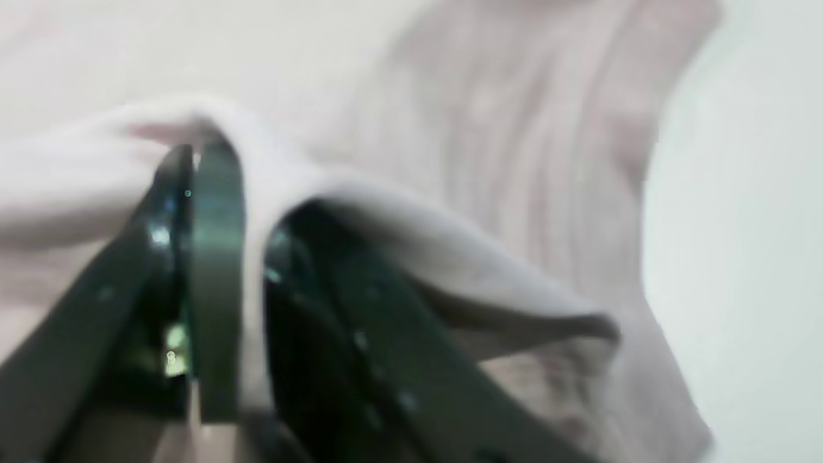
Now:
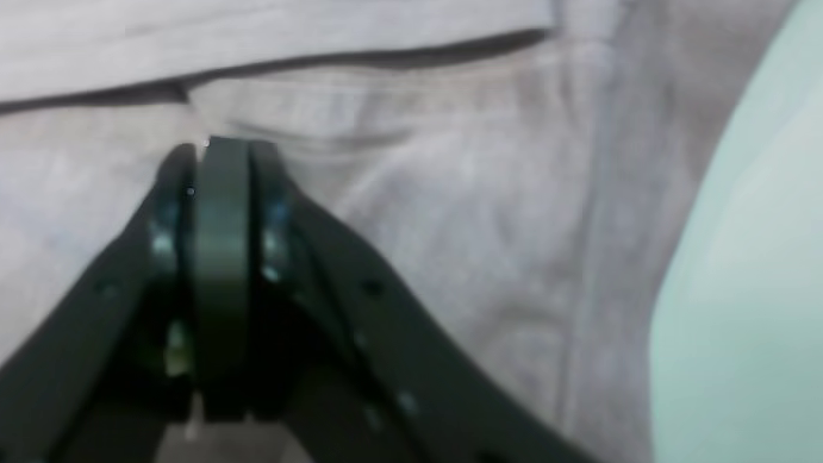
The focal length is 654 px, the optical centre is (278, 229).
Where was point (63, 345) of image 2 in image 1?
on the gripper
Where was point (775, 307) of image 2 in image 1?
out of view
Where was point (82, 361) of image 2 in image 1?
on the gripper
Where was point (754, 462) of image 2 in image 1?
out of view
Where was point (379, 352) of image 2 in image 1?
on the gripper
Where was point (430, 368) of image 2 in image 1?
on the gripper
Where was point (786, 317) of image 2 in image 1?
out of view
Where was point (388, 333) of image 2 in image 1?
on the gripper
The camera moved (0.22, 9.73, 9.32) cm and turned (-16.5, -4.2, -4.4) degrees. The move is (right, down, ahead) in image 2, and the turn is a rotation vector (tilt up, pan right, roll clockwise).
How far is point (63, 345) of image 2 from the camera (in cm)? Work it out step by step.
In image 1: it moves with the camera, so can't triangulate
Depth ≈ 7.3 cm
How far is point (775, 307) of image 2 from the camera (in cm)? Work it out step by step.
In image 1: out of view, so can't triangulate
Depth ≈ 12.0 cm
